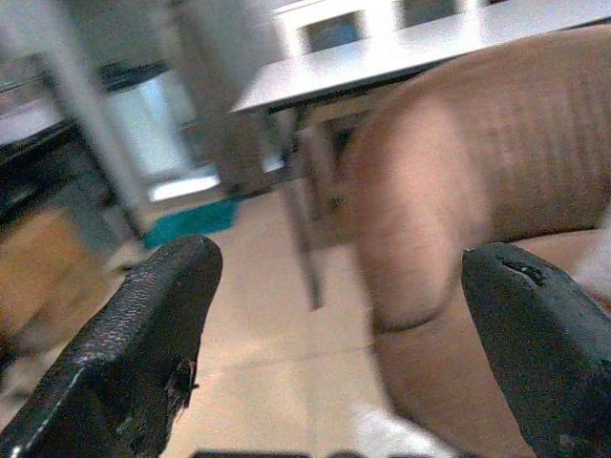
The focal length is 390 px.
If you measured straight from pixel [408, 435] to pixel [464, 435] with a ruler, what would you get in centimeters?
7.6
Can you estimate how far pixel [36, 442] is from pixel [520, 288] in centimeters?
9.4
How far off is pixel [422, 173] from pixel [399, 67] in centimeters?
38.8
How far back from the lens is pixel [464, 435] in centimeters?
53.8
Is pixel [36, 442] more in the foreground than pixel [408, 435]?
Yes.
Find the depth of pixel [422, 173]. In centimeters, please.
61.4
